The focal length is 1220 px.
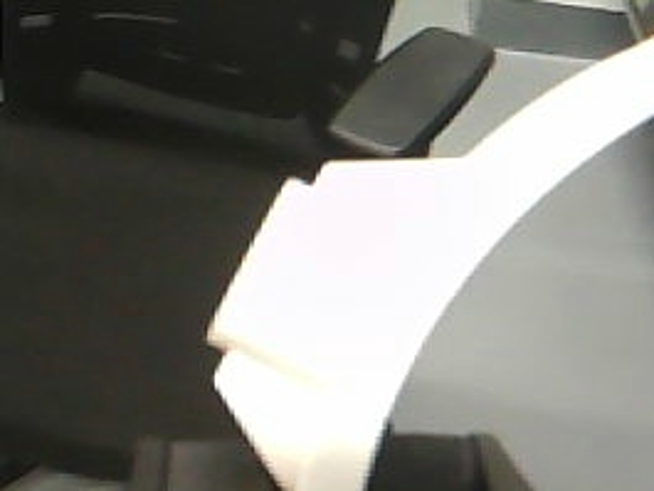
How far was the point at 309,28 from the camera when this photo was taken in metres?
1.34

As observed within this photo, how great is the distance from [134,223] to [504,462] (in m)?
1.20

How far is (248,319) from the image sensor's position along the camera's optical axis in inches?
4.21

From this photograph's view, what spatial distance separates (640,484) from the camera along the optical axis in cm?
163.9

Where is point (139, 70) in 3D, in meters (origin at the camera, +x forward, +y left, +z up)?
(1.417, 0.219, 0.206)

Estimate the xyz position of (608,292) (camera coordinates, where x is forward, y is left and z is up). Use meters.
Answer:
(1.933, -0.446, -0.074)

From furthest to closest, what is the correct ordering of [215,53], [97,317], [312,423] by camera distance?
[215,53] → [97,317] → [312,423]

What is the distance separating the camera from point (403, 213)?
4.39 inches

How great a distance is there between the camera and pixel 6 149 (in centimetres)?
135.4

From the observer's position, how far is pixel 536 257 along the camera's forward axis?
1982mm

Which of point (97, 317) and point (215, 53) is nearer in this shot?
point (97, 317)

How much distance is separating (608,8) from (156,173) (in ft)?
4.44

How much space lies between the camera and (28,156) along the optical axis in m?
1.35

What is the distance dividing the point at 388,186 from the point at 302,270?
0.01 metres

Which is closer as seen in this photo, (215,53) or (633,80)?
(633,80)

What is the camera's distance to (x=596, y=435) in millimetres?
1696

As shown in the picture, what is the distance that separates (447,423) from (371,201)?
5.208 ft

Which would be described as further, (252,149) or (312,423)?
(252,149)

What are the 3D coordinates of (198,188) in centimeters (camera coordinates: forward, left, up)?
(134.8, 14.1, 6.3)

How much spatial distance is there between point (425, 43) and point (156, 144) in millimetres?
400

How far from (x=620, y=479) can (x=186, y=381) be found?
75.8 cm

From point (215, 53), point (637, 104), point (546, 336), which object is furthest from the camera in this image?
point (546, 336)

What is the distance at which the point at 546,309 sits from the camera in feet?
6.18
